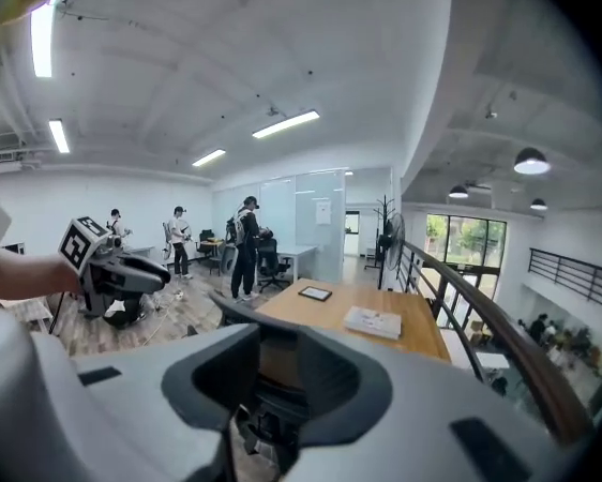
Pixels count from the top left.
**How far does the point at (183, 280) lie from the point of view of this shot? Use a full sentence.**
The picture puts the point at (183, 280) at a depth of 2.94 metres.

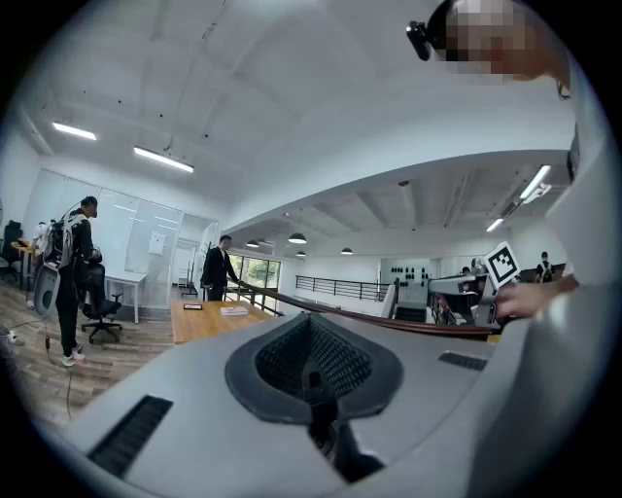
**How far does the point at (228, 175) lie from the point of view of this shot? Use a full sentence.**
The picture puts the point at (228, 175) at a depth of 3.34 metres.

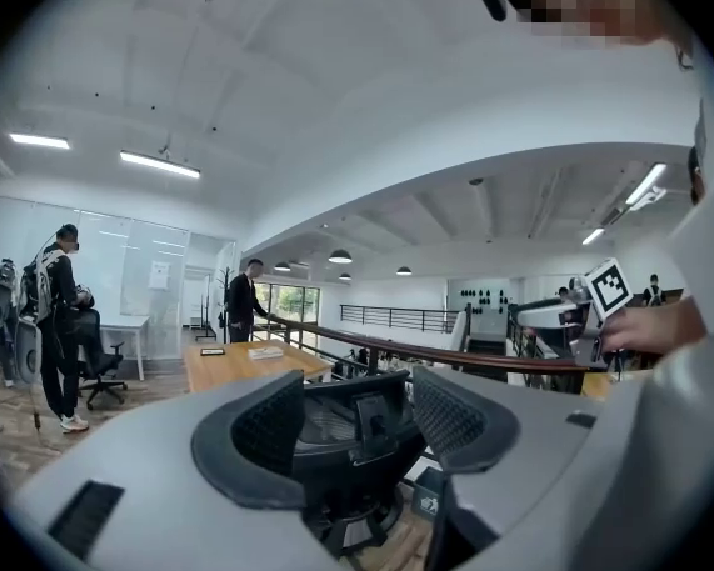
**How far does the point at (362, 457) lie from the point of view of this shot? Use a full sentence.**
The picture puts the point at (362, 457) at a depth of 0.27 metres.

